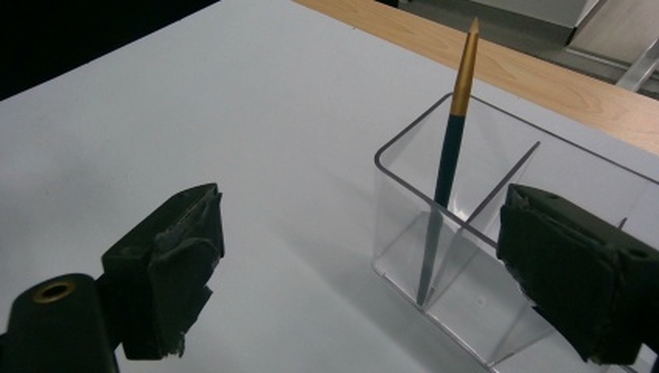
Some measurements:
At what distance from the camera does the point at (370, 319) appear?
7.7 inches
the point at (137, 100) further than 30 inches from cam
No
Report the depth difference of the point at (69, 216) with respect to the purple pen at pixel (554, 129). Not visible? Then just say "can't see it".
can't see it
is there a pen here
Yes
